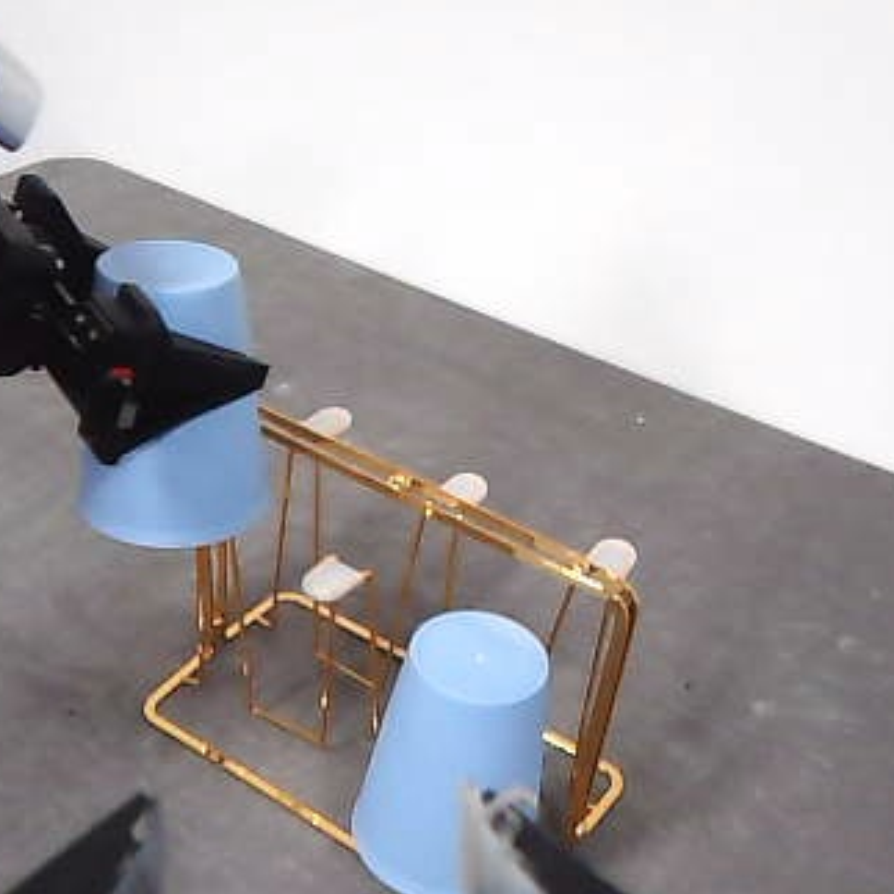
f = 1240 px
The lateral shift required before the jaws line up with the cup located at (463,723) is 0.050 meters right.
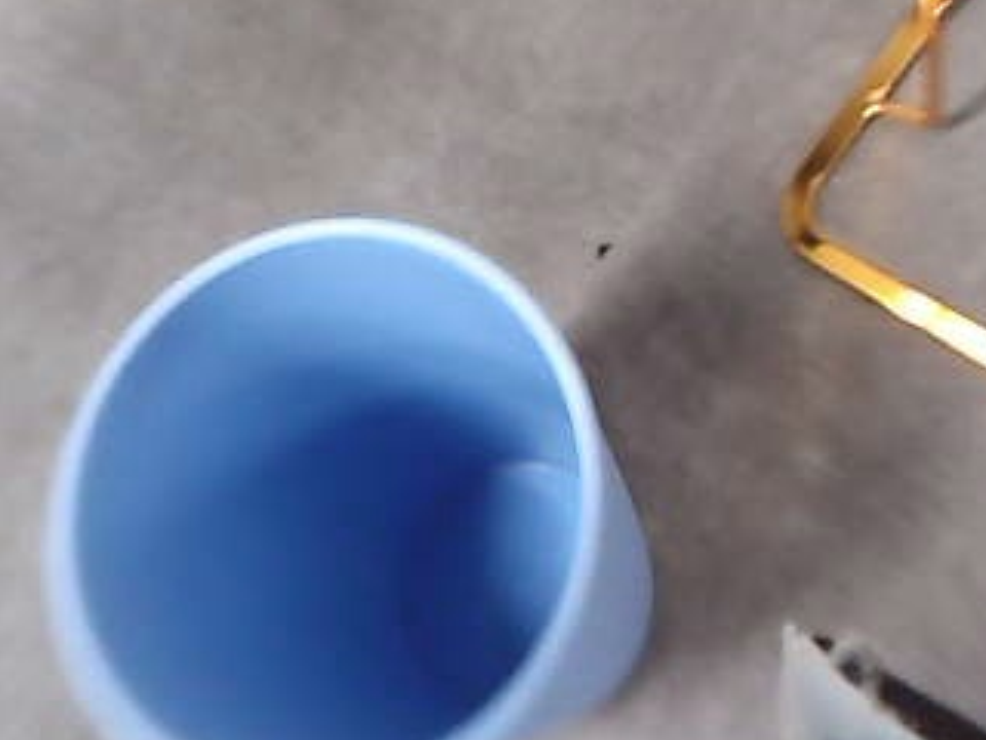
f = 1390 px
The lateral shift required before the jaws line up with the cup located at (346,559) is 0.012 meters left.
